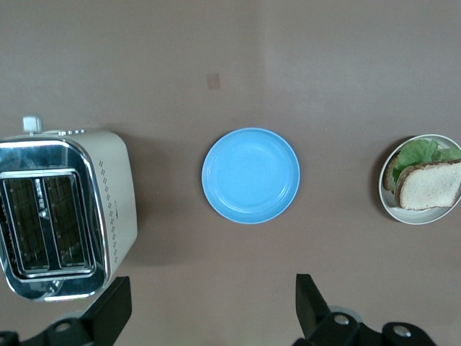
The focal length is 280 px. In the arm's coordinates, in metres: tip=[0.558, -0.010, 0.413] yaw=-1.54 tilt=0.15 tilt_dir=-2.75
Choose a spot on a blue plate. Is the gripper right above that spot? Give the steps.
Blue plate: pixel (250, 172)
Spot straight below the gripper: (216, 161)
Gap right in the picture ≈ 0.068 m
Gap up in the picture ≈ -0.026 m
Picture right, in the arm's axes = (cos(yaw), sin(yaw)) = (cos(-1.54), sin(-1.54)) = (0.031, -1.000)
Picture up, in the arm's axes = (-sin(yaw), cos(yaw)) = (1.000, 0.031)
Move = gap right × picture right + gap up × picture up = 0.068 × (0.031, -1.000) + (-0.026) × (1.000, 0.031) = (-0.024, -0.069) m
New position = tip + move = (0.558, -0.010) + (-0.024, -0.069) = (0.534, -0.079) m
Length of the move = √((-0.024)² + (-0.069)²) = 0.073 m
Lined up (within 0.02 m)? 0.073 ≥ 0.02, so no
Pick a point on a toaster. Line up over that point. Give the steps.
Toaster: pixel (69, 227)
Spot straight below the gripper: (216, 161)
Gap right in the picture ≈ -0.227 m
Gap up in the picture ≈ -0.070 m
Picture right, in the arm's axes = (cos(yaw), sin(yaw)) = (cos(-1.54), sin(-1.54)) = (0.031, -1.000)
Picture up, in the arm's axes = (-sin(yaw), cos(yaw)) = (1.000, 0.031)
Move = gap right × picture right + gap up × picture up = -0.227 × (0.031, -1.000) + (-0.070) × (1.000, 0.031) = (-0.077, 0.225) m
New position = tip + move = (0.558, -0.010) + (-0.077, 0.225) = (0.481, 0.215) m
Length of the move = √((-0.077)² + 0.225²) = 0.238 m
Lined up before moving (within 0.02 m)? 0.238 ≥ 0.02, so no
